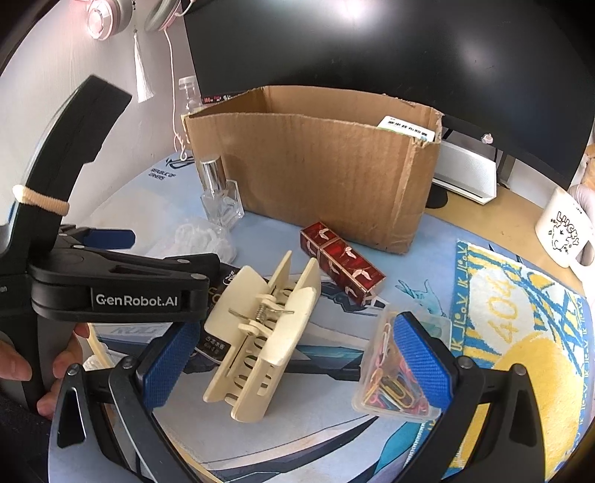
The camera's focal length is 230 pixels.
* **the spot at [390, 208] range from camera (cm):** 14.9
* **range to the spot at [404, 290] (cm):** 16.5
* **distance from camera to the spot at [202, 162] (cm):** 16.8
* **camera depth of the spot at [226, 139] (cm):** 17.1
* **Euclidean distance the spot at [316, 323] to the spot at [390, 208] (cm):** 9.5
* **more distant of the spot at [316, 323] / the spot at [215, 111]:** spot at [215, 111]
